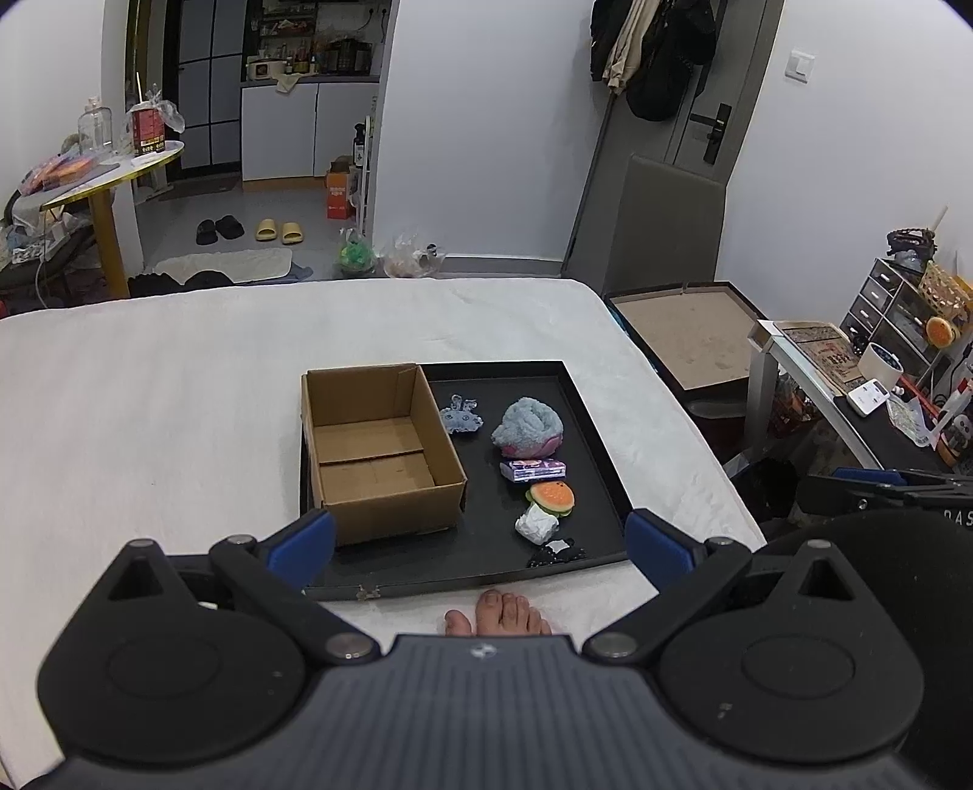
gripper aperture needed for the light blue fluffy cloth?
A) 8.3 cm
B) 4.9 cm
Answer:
A
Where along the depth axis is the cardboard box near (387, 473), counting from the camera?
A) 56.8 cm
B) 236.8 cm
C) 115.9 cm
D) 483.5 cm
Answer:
A
